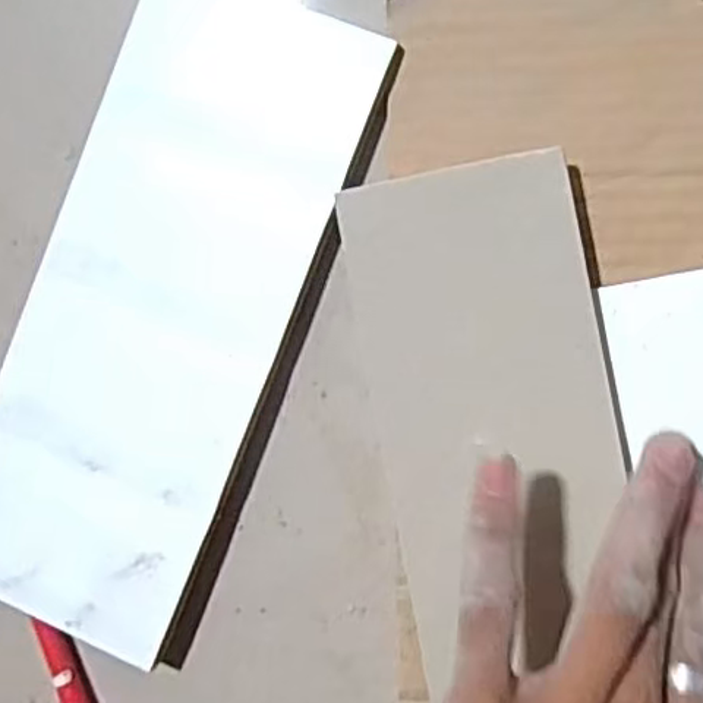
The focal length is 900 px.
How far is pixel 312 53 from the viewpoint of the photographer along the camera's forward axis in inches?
13.14

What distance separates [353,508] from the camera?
1.162ft

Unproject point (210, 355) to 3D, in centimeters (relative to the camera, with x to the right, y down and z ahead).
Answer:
(-5.2, 0.0, 34.1)

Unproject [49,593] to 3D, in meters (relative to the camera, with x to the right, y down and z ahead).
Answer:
(-0.114, 0.091, 0.365)

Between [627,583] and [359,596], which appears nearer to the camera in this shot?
[627,583]

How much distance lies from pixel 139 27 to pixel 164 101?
0.098 feet

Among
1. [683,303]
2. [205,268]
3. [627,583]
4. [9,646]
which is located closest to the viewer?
[627,583]

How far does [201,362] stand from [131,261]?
0.155 feet

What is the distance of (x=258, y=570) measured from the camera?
0.365 m

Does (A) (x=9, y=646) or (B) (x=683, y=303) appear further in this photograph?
(A) (x=9, y=646)

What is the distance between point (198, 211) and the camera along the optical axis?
340 millimetres

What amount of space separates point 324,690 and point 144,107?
23.4 centimetres

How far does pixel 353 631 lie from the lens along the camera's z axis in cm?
36.0

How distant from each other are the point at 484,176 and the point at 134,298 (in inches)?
5.51

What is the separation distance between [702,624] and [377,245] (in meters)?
0.166

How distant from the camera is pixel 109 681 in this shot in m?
0.381

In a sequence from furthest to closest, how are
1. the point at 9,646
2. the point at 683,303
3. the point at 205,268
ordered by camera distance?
the point at 9,646 > the point at 205,268 > the point at 683,303

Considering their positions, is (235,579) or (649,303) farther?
(235,579)

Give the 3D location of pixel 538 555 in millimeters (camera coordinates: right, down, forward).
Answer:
(65, 70, 317)

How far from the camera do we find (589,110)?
311mm

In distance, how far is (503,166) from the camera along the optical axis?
0.304 meters

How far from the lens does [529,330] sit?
1.022 feet

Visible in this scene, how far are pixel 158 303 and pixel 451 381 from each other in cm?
11.4
